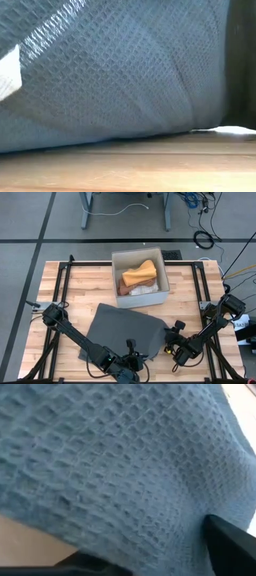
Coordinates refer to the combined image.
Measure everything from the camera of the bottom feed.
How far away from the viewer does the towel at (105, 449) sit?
7.0 cm
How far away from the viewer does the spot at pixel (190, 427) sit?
8.6 cm
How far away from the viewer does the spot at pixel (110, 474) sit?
7.2 cm
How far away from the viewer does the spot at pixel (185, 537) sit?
9.7 cm
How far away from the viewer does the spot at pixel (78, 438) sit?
6.4 cm
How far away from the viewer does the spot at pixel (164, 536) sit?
8.8 cm
